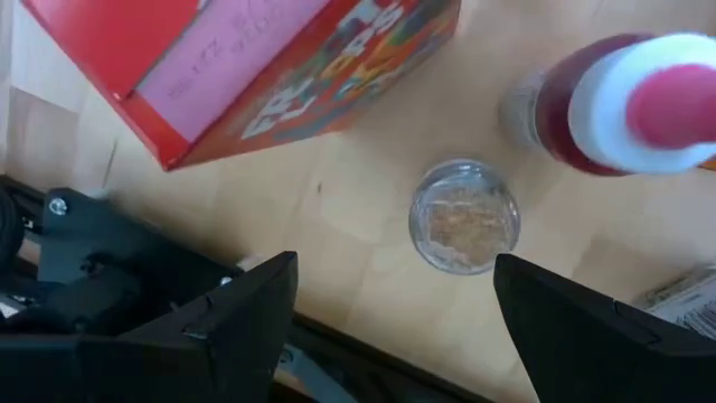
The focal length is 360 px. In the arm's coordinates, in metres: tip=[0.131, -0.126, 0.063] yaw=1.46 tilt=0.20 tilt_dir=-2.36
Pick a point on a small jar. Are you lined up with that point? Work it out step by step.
Small jar: pixel (463, 216)
Going straight down, the gripper lands at: (405, 208)
Error right in the picture ≈ 0.022 m
Error up in the picture ≈ 0.011 m (measured parallel to the ground, though from here the point appears below the landing spot)
Picture right, in the arm's axes = (cos(yaw), sin(yaw)) = (cos(1.46), sin(1.46)) = (0.111, 0.994)
Picture up, in the arm's axes = (-sin(yaw), cos(yaw)) = (-0.994, 0.111)
Move = error right * picture right + error up * picture up = 0.022 * (0.111, 0.994) + 0.011 * (-0.994, 0.111) = (-0.008, 0.023) m
Goal = tip + move = (0.131, -0.126) + (-0.008, 0.023) = (0.123, -0.103) m
Length of the move = sqrt((-0.008)^2 + 0.023^2) = 0.024 m
Lined up (within 0.02 m)? 0.024 >= 0.02, so no
